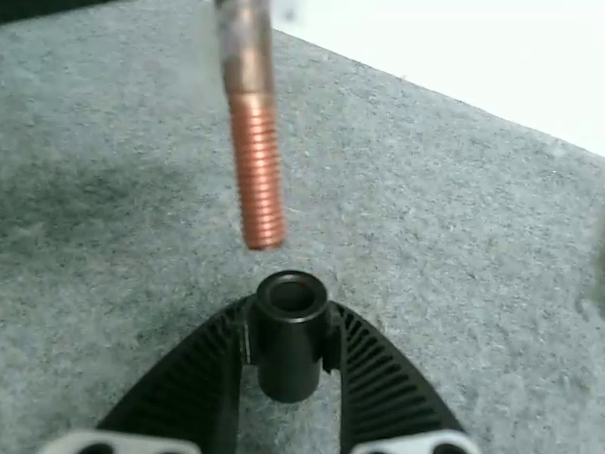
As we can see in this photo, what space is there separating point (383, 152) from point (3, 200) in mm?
254

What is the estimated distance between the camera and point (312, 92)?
39.4 centimetres

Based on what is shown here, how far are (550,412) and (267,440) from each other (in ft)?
0.430

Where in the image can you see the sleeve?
(287, 308)

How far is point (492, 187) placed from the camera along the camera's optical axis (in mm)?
322

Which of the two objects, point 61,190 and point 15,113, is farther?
point 15,113

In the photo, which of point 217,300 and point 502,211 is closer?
point 217,300

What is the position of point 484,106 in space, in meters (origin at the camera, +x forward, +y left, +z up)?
(0.408, -0.173, 0.115)

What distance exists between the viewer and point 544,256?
0.901ft

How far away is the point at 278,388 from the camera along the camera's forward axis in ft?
0.408

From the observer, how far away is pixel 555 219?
0.304 m

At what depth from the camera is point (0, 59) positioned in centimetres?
37.0

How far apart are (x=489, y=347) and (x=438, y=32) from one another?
0.986ft

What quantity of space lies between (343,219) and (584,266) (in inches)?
6.16

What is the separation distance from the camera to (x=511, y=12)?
0.357m

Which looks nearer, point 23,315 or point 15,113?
point 23,315

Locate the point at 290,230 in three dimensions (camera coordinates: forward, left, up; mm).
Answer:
(264, 7, -2)

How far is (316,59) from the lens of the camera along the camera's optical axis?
444mm
